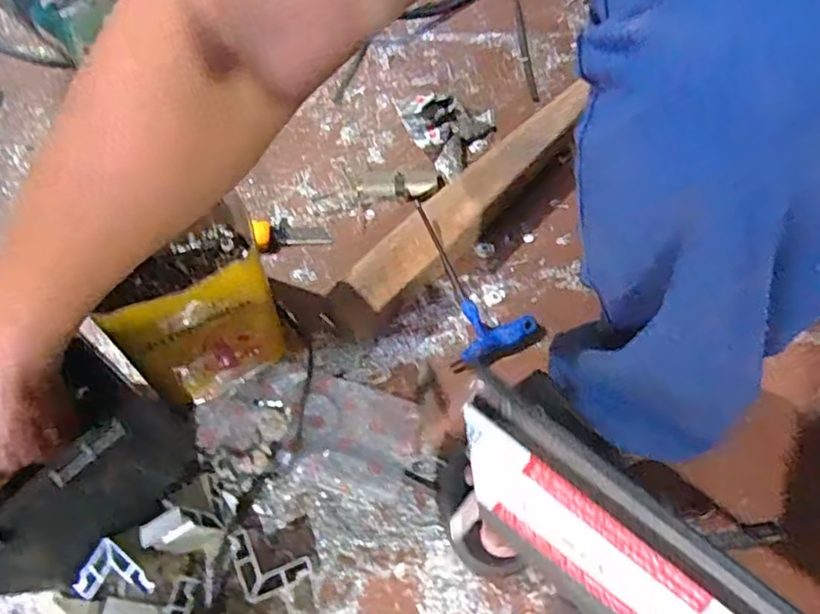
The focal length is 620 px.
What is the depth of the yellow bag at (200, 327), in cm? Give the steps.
Edge pixels: (95, 322), (259, 254)
Physical span ≈ 13.6 cm
Span in pixels = √((259 − 95)² + (322 − 254)²) = 178 px
Depth = focal length × physical span ÷ span in pixels = 620 × 13.6 ÷ 178 = 47.4 cm
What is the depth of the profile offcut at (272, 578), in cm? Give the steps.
Edge pixels: (233, 566), (313, 566)
Physical span ≈ 6.0 cm
Span in pixels = 313 − 233 = 80 px
Depth = focal length × physical span ÷ span in pixels = 620 × 6.0 ÷ 80 = 46.5 cm
